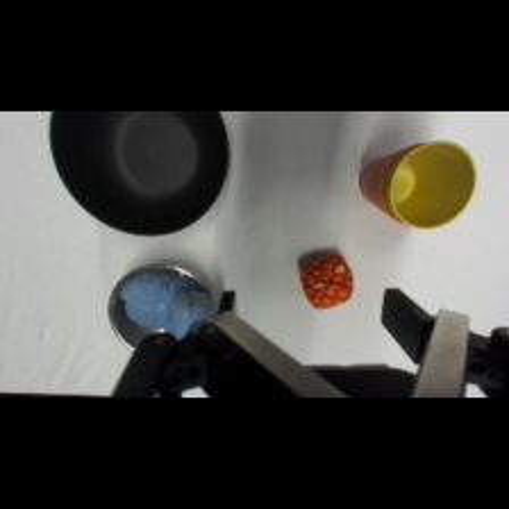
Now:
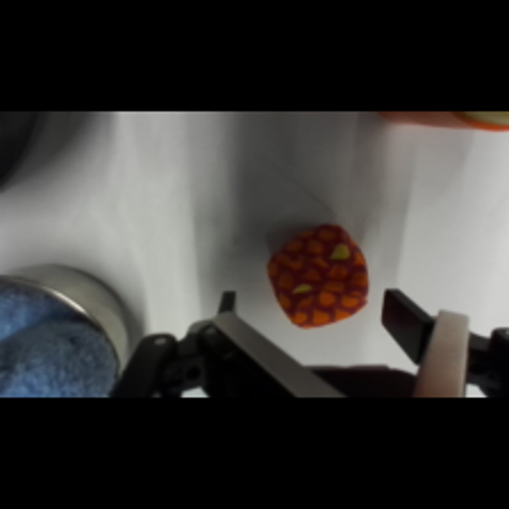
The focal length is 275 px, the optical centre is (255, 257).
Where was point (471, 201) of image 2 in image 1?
[412, 247]
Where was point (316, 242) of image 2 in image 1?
[328, 262]
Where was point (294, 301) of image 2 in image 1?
[314, 292]
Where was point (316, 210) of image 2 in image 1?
[328, 245]
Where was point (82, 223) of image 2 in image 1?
[200, 242]
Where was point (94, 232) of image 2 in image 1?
[205, 247]
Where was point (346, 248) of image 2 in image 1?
[343, 267]
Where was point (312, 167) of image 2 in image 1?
[327, 222]
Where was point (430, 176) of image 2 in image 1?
[390, 232]
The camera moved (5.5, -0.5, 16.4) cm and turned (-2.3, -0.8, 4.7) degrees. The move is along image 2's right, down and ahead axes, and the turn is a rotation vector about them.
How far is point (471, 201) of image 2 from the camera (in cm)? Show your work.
In image 1: (412, 247)
Lens distortion: small
Corrected for the turn = (412, 247) rotated by (2.3, 0.8, -4.7) degrees = (416, 223)
Parallax in x = 416 - 471 = -55 px
Pixels from centre = 416 - 255 = 161 px
Depth = (focal length * move right - pixels from centre * move ahead) / parallax = (275 * 5.5 - 161 * 16.4) / (-55) = (1512.5 - 2640.4) / (-55) = -1127.9 / (-55) = 20.5 cm
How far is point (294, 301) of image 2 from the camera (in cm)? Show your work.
In image 1: (314, 292)
Lens distortion: small
Corrected for the turn = (314, 292) rotated by (2.3, 0.8, -4.7) degrees = (320, 276)
Parallax in x = 320 - 294 = 26 px
Pixels from centre = 320 - 255 = 65 px
Depth = (focal length * move right - pixels from centre * move ahead) / parallax = (275 * 5.5 - 65 * 16.4) / 26 = (1512.5 - 1066) / 26 = 446.5 / 26 = 17.2 cm
